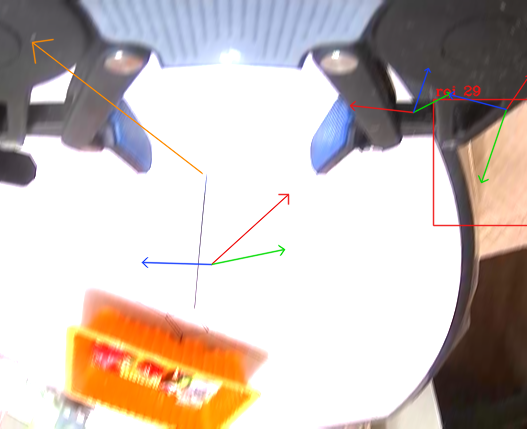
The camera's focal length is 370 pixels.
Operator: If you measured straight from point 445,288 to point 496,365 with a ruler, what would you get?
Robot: About 1.856 metres
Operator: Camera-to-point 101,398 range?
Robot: About 0.510 metres
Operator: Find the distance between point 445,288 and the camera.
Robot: About 0.423 metres
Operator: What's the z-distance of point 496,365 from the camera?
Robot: About 1.688 metres
